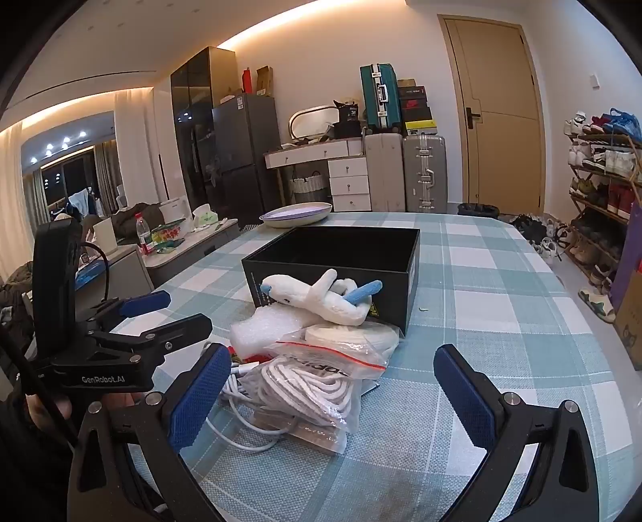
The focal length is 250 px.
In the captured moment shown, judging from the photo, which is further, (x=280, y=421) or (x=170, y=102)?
(x=170, y=102)

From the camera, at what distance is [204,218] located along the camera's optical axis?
1.242m

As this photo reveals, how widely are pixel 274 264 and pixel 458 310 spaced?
20.8 centimetres

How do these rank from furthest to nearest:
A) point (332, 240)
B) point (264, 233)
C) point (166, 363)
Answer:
point (264, 233) > point (332, 240) > point (166, 363)

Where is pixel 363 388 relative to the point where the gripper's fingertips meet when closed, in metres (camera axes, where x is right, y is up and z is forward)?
(0.022, -0.049, 0.048)

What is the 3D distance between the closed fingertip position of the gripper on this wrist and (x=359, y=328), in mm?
57

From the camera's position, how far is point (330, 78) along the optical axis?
1.903 meters

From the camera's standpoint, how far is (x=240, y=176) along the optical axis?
90.31 inches

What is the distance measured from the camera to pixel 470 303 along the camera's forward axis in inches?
10.23

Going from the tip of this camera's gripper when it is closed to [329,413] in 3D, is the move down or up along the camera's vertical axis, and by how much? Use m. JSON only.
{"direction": "down", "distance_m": 0.029}

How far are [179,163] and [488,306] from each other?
11.691 feet

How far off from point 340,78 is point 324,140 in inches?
31.85

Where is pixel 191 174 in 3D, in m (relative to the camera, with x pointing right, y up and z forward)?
(-1.857, 1.352, 2.631)

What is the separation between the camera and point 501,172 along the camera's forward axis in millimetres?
1833

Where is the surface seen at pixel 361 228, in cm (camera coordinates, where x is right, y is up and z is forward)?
(3.6, 6.4, 31.3)

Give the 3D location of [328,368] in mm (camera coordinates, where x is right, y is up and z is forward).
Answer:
(-3, -53, 139)

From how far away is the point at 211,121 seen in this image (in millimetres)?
2145

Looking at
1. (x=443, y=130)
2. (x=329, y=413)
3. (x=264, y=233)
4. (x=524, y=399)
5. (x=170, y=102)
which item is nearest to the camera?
(x=329, y=413)

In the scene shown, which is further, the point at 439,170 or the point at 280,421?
the point at 439,170

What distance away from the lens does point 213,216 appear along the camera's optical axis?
1287 mm

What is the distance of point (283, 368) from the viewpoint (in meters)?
0.129

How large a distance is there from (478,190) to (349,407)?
2.555 metres

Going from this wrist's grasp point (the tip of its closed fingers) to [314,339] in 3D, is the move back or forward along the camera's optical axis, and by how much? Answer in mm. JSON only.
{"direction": "forward", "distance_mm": 35}

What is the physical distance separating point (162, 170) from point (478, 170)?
394.3 centimetres

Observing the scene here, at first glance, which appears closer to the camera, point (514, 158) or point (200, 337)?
point (200, 337)

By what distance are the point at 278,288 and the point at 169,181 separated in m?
3.675

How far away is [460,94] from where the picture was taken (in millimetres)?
1592
